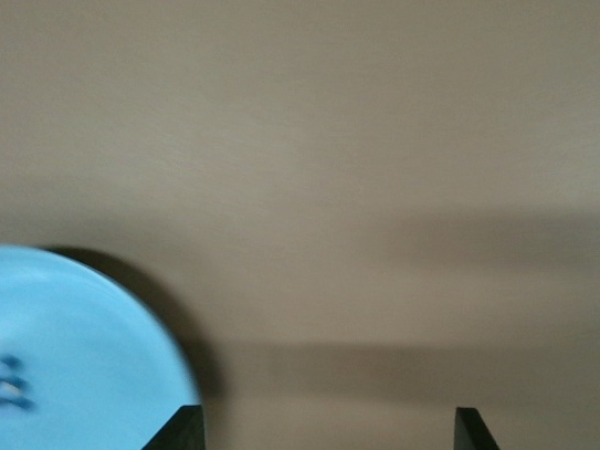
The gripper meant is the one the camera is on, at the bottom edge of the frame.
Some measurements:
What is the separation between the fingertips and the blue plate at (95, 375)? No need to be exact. 174 millimetres.
